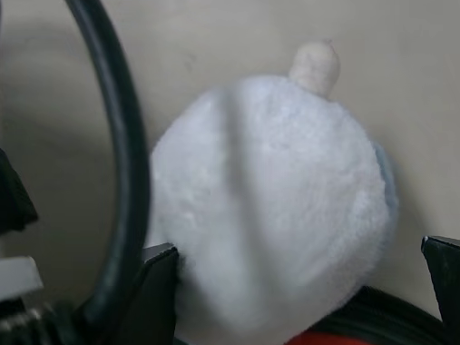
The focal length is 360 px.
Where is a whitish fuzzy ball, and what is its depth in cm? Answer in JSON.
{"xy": [269, 231], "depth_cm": 8.5}
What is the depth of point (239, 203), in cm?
8.7
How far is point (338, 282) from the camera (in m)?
0.092
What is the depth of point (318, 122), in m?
0.092
